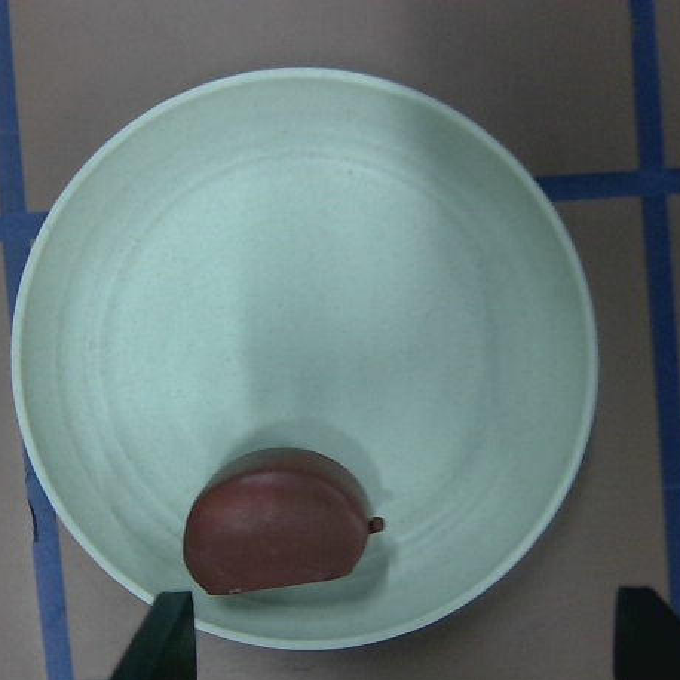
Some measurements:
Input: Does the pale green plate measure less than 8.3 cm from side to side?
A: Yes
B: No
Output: B
